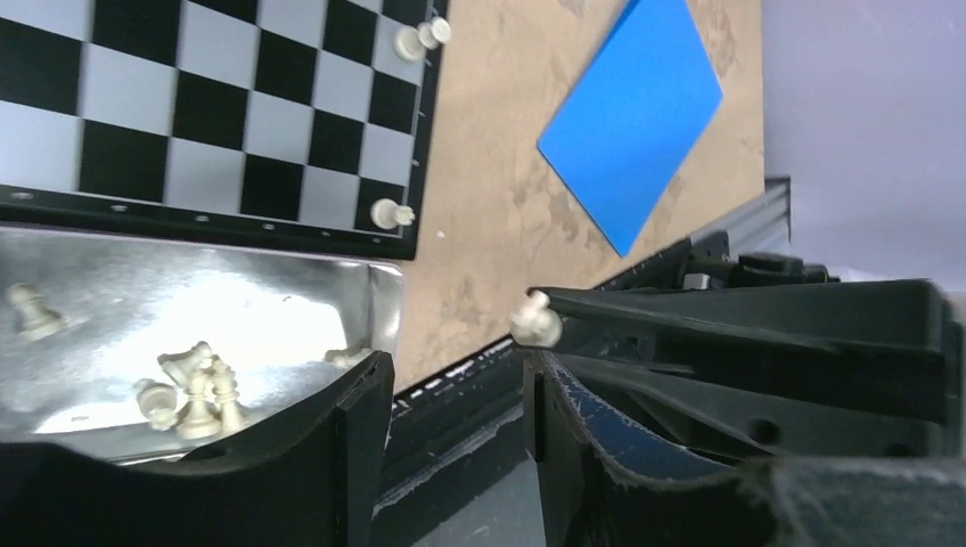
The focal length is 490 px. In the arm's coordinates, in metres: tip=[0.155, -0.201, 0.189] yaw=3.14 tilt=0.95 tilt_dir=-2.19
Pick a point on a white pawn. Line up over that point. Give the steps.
White pawn: at (41, 321)
Where the gripper would land: (285, 297)
Gap right in the image ≈ -0.105 m
Gap up in the image ≈ -0.002 m
Image right, in the arm's axes = (cos(yaw), sin(yaw)) = (cos(3.14), sin(3.14)) = (-1.000, 0.002)
Image up, in the arm's axes = (-sin(yaw), cos(yaw)) = (-0.002, -1.000)
Move = gap right × image right + gap up × image up = -0.105 × (-1.000, 0.002) + (-0.002) × (-0.002, -1.000) = (0.105, 0.002) m
Target = tip + move = (0.155, -0.201) + (0.105, 0.002) = (0.260, -0.199) m
Length of the move = √(0.105² + 0.002²) = 0.105 m
Lined up already (within 0.02 m)? 0.105 ≥ 0.02, so no
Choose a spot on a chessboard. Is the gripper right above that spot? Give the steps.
Chessboard: at (215, 120)
Where the gripper would land: (285, 297)
Gap right in the image ≈ -0.034 m
Gap up in the image ≈ 0.092 m
Image right, in the arm's axes = (cos(yaw), sin(yaw)) = (cos(3.14), sin(3.14)) = (-1.000, 0.002)
Image up, in the arm's axes = (-sin(yaw), cos(yaw)) = (-0.002, -1.000)
Move = gap right × image right + gap up × image up = -0.034 × (-1.000, 0.002) + 0.092 × (-0.002, -1.000) = (0.034, -0.092) m
Target = tip + move = (0.155, -0.201) + (0.034, -0.092) = (0.189, -0.293) m
Length of the move = √(0.034² + (-0.092)²) = 0.098 m
Lined up (within 0.02 m)? 0.098 ≥ 0.02, so no
